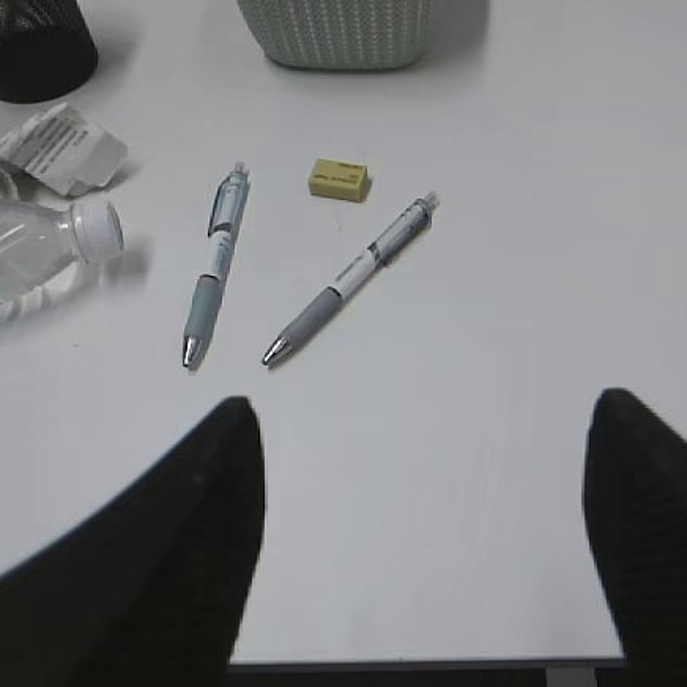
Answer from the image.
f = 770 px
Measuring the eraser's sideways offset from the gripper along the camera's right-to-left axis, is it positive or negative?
positive
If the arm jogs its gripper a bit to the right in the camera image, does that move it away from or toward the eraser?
away from
